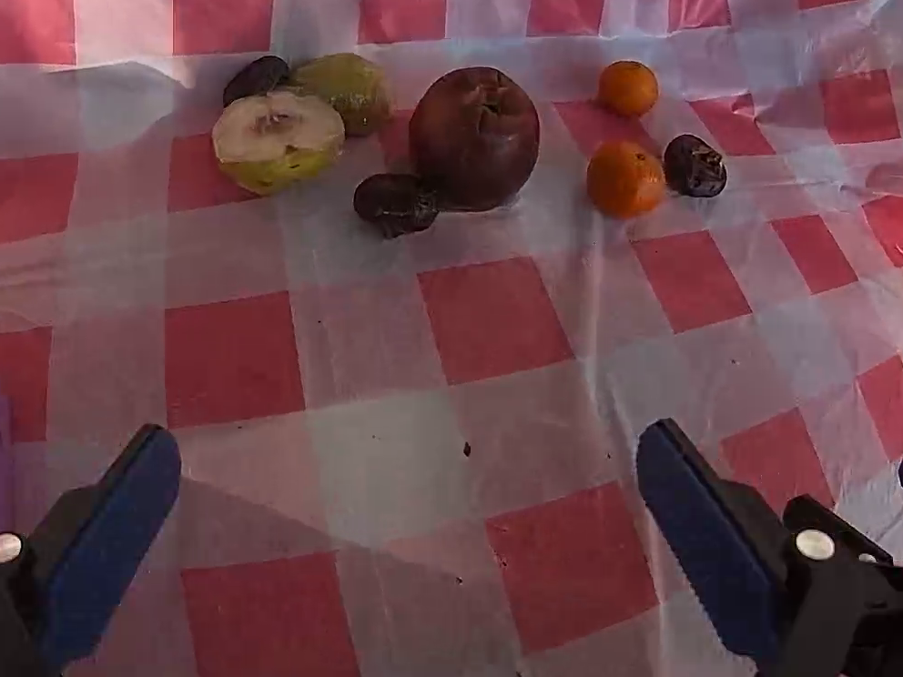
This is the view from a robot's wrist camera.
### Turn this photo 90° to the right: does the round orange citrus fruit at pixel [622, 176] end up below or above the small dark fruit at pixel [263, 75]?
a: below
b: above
a

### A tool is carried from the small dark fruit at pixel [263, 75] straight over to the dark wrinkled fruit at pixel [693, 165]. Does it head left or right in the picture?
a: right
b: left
a

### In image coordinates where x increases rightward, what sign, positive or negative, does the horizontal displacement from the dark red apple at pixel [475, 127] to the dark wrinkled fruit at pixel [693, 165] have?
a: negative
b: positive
b

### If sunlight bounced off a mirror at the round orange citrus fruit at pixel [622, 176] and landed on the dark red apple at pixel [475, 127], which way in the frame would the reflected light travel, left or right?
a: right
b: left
b

